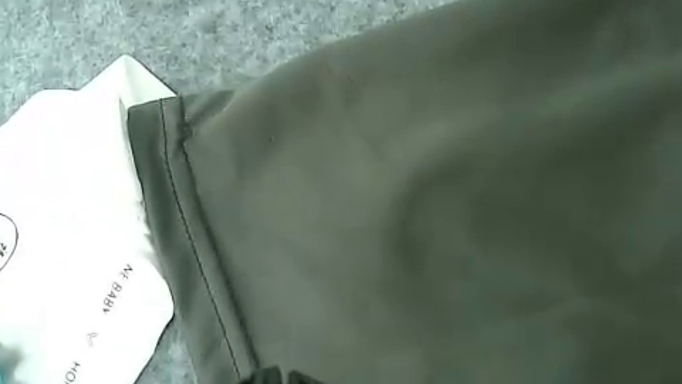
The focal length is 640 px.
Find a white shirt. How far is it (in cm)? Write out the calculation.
Pixel: (51, 265)
Edges: (6, 378), (133, 60)
Span in pixels = sqrt((133 - 6)**2 + (378 - 60)**2) = 342 px
Physical span ~ 11.9 cm
Distance = focal length * physical span / span in pixels = 640 * 11.9 / 342 = 22.3 cm
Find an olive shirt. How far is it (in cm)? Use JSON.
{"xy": [476, 222], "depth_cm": 20.1}
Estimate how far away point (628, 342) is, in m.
0.191
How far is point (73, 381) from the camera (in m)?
0.219
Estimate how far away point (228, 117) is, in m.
0.219
